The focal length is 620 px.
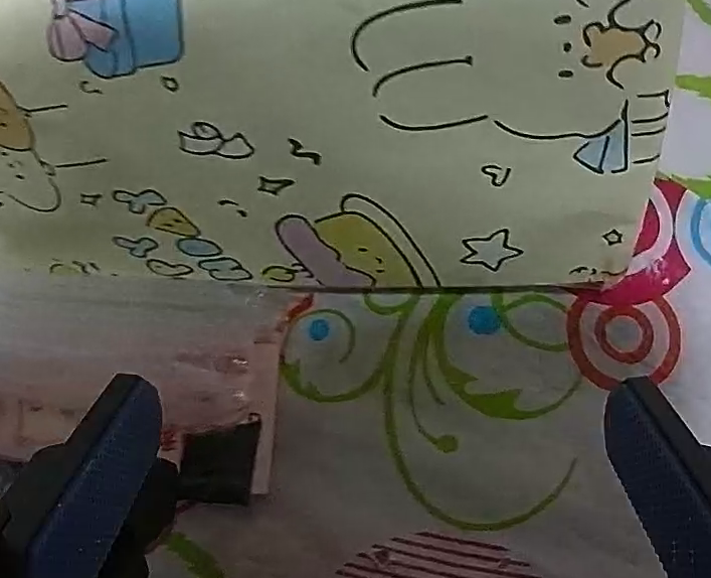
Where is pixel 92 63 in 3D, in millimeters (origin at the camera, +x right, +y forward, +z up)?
(-48, 99, 39)

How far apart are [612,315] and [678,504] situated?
73mm

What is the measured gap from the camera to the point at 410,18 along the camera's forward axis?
88mm

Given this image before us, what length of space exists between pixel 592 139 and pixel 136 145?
89 millimetres

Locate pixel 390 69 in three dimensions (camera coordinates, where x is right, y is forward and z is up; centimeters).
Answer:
(0.6, 9.7, 3.6)

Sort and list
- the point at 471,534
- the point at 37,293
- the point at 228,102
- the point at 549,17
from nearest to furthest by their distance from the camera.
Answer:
the point at 549,17, the point at 228,102, the point at 471,534, the point at 37,293

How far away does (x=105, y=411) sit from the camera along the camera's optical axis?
0.10m

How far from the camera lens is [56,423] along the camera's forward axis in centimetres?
14.6

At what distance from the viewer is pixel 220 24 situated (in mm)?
91

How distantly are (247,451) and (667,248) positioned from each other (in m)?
0.12

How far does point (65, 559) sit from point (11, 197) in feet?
0.31

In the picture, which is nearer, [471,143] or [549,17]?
[549,17]

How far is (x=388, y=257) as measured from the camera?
0.464 feet

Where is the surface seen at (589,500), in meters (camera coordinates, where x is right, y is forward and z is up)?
(0.051, 0.125, -0.048)

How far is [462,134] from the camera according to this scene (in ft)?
0.35

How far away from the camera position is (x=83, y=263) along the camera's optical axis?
162mm

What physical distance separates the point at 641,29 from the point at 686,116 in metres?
0.12

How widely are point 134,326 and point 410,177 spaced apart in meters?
0.09

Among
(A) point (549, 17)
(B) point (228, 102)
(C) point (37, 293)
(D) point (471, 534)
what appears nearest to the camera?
(A) point (549, 17)

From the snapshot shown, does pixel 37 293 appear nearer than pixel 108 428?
No

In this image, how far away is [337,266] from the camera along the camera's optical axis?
148 mm

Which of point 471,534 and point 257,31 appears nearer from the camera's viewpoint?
point 257,31

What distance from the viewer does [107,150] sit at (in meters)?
0.12
